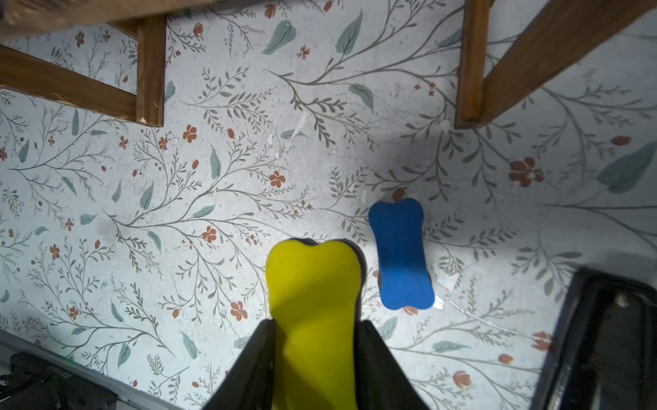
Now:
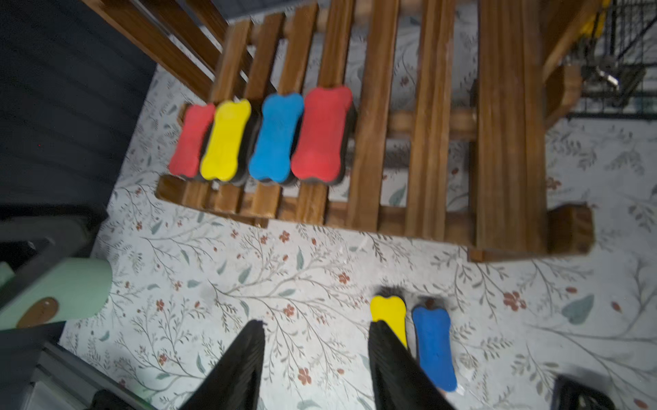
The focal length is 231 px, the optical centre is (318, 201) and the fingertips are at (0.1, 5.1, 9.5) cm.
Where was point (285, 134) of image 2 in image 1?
out of view
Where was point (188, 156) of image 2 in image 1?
out of view
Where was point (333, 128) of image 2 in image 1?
out of view
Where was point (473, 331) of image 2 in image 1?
[459, 225]
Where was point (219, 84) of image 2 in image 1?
out of view
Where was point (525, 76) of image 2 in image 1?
out of view
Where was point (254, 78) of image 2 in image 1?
out of view
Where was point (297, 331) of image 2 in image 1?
[224, 258]
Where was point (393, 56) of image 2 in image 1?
out of view
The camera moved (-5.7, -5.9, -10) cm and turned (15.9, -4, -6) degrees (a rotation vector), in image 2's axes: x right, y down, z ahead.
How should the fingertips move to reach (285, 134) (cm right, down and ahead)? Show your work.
In image 1: out of view, so can't triangulate
Depth: about 18.5 cm
Right of the camera: about -2.6 cm
Down from the camera: about -5.0 cm
From the fingertips = (right, down, depth) - fingertips = (-2.6, -5.0, 18.5) - (0.1, 5.1, 9.5) = (-2.7, -10.1, 9.0) cm
Between the fingers? no
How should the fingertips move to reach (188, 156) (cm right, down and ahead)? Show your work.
In image 1: out of view, so can't triangulate
Depth: about 21.7 cm
Right of the camera: about -12.2 cm
Down from the camera: about -3.9 cm
From the fingertips = (right, down, depth) - fingertips = (-12.2, -3.9, 21.7) - (0.1, 5.1, 9.5) = (-12.3, -9.0, 12.2) cm
Between the fingers? no
